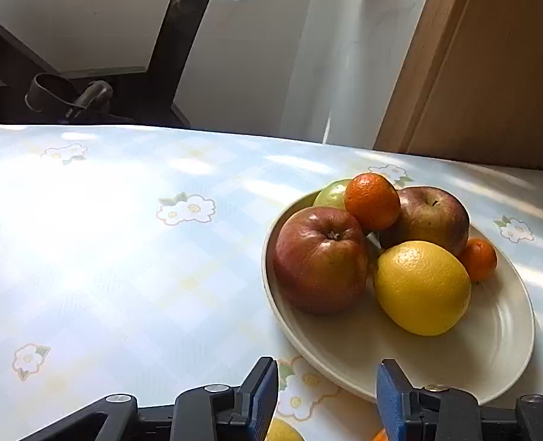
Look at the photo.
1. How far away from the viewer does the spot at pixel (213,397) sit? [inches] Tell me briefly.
Looking through the camera, the spot at pixel (213,397) is about 4.0 inches away.
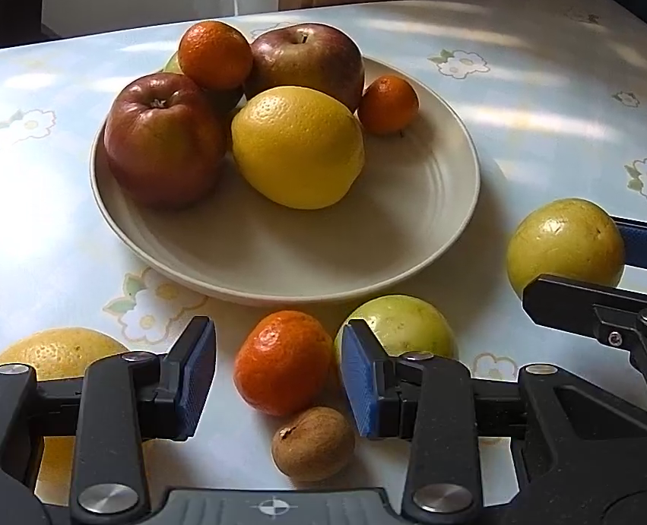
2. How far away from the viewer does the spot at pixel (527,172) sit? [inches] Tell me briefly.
Looking through the camera, the spot at pixel (527,172) is about 12.7 inches away.
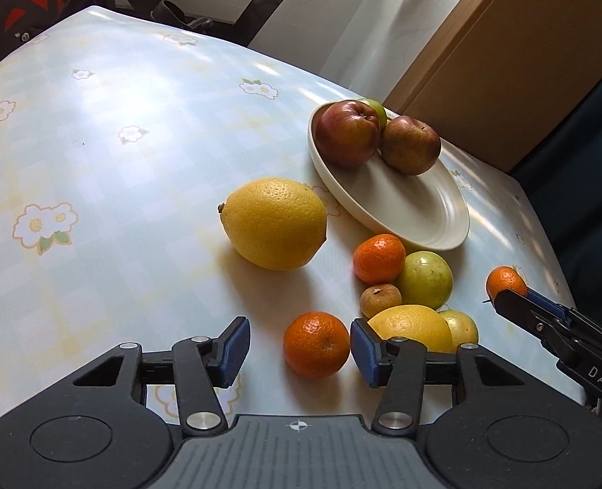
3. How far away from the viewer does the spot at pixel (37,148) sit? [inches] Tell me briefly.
Looking through the camera, the spot at pixel (37,148) is about 6.9 inches away.
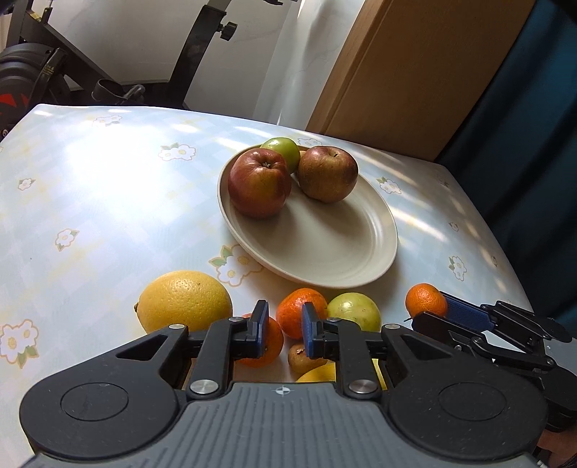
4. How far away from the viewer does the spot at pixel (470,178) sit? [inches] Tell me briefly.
Looking through the camera, the spot at pixel (470,178) is about 21.2 inches away.
